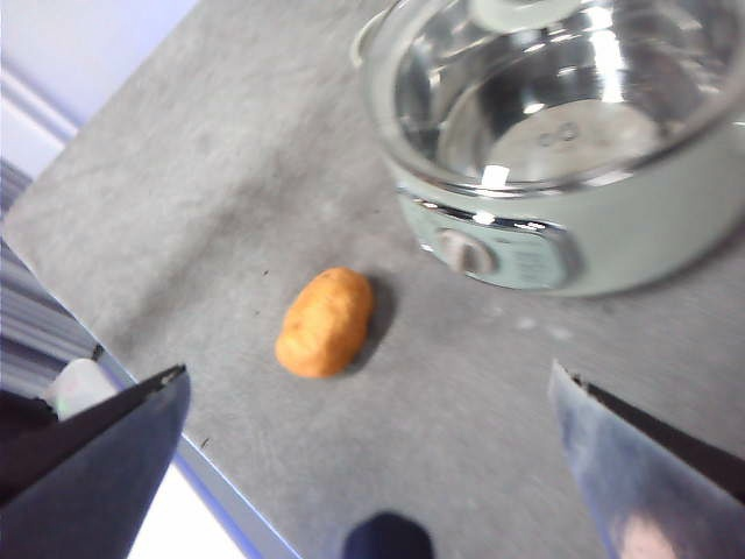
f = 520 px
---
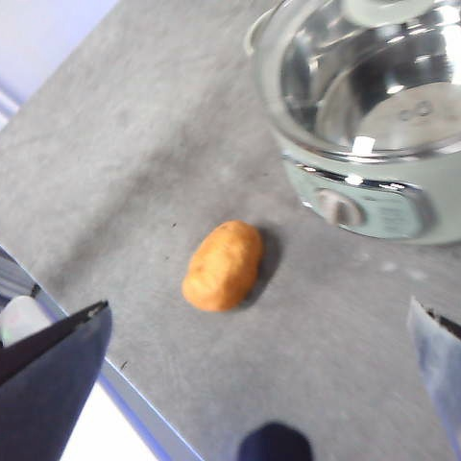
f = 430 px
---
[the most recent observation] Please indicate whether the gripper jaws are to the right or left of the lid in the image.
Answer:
left
